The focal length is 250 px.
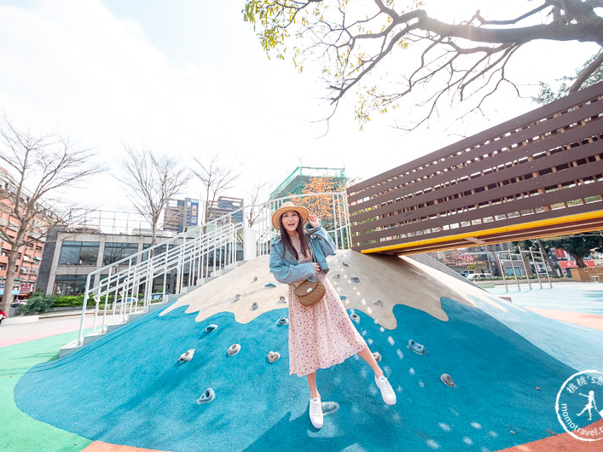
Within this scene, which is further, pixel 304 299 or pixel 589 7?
pixel 589 7

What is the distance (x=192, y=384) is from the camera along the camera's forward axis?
2.82m

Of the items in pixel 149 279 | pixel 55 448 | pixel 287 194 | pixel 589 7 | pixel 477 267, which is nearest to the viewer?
pixel 55 448

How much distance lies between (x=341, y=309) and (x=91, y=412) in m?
2.96

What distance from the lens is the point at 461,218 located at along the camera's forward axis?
4095 millimetres

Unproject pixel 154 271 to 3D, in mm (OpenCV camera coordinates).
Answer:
(-3641, 1133, 6169)

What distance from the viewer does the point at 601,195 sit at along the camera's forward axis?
3019 millimetres

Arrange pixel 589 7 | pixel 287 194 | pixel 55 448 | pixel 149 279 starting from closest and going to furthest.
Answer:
pixel 55 448 → pixel 589 7 → pixel 149 279 → pixel 287 194

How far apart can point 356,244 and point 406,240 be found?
4.53 ft

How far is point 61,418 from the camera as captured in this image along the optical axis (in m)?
2.68

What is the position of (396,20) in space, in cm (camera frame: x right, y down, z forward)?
(153, -330, 406)

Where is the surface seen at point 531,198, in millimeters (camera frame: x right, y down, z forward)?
(3141, -378, 3468)

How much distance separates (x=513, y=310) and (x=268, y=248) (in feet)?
20.3

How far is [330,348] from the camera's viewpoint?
232 centimetres

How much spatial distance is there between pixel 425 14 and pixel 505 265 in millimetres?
72417

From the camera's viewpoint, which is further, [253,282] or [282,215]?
[253,282]

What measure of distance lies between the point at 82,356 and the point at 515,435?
6.26 meters

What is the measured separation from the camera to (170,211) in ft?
74.6

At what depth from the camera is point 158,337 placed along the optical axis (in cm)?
402

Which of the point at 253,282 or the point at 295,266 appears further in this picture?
the point at 253,282

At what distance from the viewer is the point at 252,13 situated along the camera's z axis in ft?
13.3

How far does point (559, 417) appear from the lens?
94.6 inches

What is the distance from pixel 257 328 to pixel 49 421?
7.69ft
